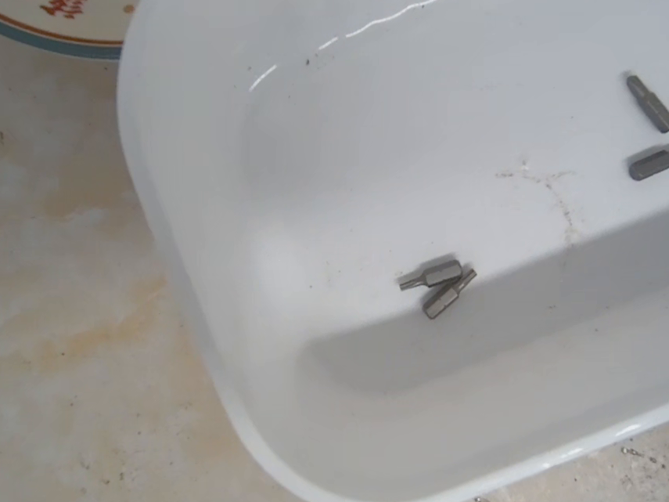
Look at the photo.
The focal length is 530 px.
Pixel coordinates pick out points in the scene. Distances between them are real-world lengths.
Measure how far point (188, 424) and point (347, 491) are from each other. Roughly is fine. 9cm
I need the actual distance from point (52, 425) to point (583, 273), not the on-screen one. Roughly is fine. 22cm
Estimate the distance between the camera and point (52, 425). Roughly is fine. 22cm
How far does point (347, 491) lie from the point of view of this shot? Roughly is fine. 15cm
Find the depth of point (188, 424). Roughly is fine. 22cm
How long would a straight line from point (57, 231) to point (574, 282) be? Roughly is fine. 20cm
